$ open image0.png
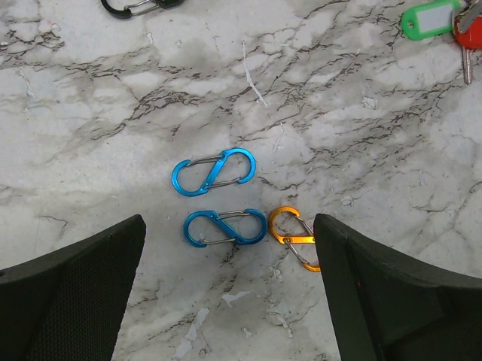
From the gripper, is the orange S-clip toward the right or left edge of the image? right
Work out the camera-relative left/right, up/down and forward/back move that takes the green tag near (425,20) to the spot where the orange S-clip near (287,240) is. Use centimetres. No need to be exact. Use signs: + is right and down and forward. -10, +15, -1
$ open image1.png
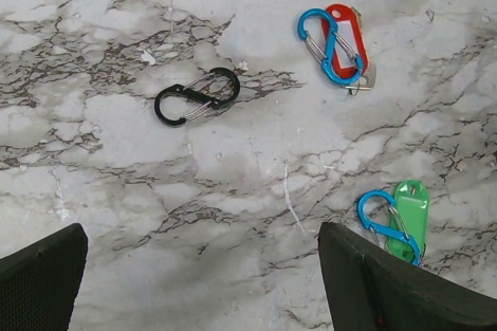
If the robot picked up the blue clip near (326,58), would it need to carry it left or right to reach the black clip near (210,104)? left
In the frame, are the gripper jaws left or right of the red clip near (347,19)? left
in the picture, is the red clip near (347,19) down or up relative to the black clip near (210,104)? up
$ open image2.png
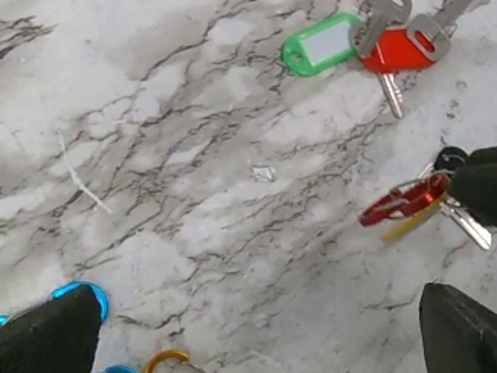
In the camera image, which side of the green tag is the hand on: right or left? left
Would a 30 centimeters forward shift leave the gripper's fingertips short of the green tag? no
